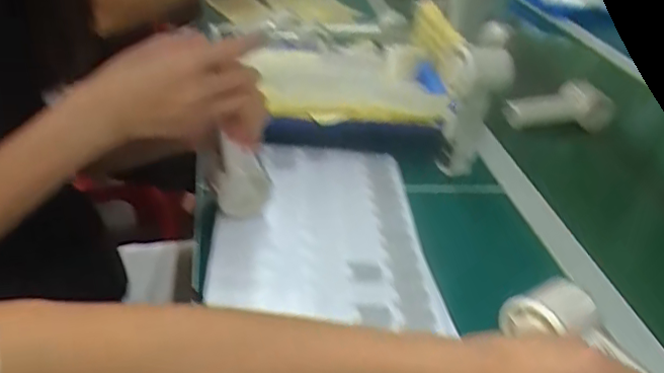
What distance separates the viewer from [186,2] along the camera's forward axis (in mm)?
904

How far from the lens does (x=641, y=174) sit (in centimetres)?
109.4

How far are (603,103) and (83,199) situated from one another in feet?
2.60

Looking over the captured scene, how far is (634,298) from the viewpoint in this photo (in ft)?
3.90

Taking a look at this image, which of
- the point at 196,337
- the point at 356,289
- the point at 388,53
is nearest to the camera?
the point at 196,337

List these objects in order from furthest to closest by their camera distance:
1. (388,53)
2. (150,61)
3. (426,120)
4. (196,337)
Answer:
1. (388,53)
2. (426,120)
3. (150,61)
4. (196,337)

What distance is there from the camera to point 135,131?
477 millimetres

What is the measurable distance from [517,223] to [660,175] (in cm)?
54.3

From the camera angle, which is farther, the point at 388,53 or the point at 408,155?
the point at 388,53

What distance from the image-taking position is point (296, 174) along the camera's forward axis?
67.5cm

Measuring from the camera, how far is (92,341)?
0.863 ft

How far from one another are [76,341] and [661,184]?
43.35 inches

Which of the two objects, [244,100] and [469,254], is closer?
[244,100]

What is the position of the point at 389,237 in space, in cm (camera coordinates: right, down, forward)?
(5.6, 5.0, 58.9)

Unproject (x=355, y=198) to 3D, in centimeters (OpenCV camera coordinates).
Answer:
(2.6, 1.3, 65.3)

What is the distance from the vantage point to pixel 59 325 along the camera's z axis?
0.866ft

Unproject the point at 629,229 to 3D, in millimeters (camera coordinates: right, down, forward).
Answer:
(566, 82, 1144)

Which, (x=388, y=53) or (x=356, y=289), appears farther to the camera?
(x=388, y=53)

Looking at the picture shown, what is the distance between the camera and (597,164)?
3.553 ft

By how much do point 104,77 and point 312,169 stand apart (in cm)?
29.7

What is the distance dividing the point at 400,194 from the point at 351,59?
0.34 m

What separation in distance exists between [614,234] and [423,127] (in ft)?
1.91

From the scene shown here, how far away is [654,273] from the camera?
45.94 inches
